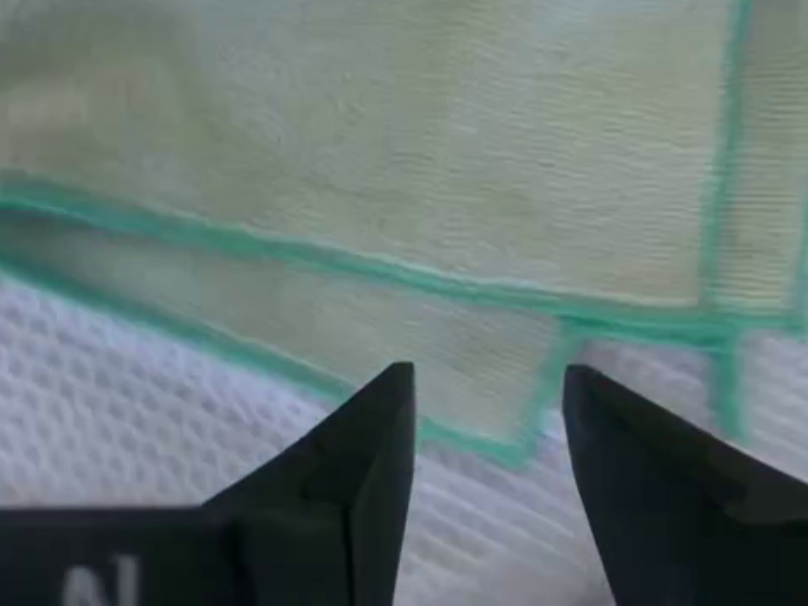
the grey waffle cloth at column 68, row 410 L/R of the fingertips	left
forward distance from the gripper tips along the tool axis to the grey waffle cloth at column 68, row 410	3.9 cm
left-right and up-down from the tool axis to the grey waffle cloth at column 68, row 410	left by 11.7 cm and down by 2.9 cm
